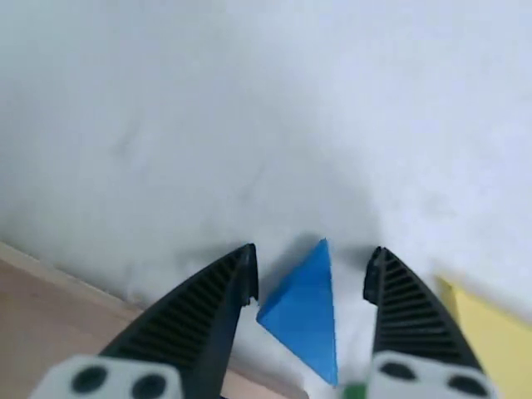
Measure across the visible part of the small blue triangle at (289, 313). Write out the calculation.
Actual size ≈ 2.4 cm
Endpoints: (257, 316), (333, 311)
Size in pixels = √((333 − 257)² + (316 − 311)²) = 76 px
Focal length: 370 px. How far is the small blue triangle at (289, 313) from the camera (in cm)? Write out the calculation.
Depth = focal length × actual size ÷ size in pixels = 370 × 2.4 ÷ 76 = 11.7 cm
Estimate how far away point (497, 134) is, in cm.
11.6
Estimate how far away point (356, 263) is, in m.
0.12
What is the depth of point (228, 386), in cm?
12.2
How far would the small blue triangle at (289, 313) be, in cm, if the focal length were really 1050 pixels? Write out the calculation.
Depth = focal length × actual size ÷ size in pixels = 1050 × 2.4 ÷ 76 = 33.2 cm
